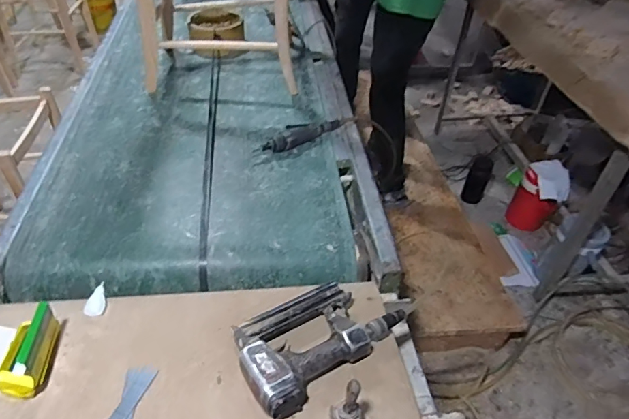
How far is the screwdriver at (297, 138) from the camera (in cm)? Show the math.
Edge pixels: (262, 151), (340, 119)
Actual size parallel to the image plane ≈ 25.3 cm
Size in the image = √((340 − 262)² + (151 − 119)²) = 84 px
Focal length ≈ 470 px
Depth = focal length × actual size ÷ size in the image = 470 × 25.3 ÷ 84 = 141.6 cm
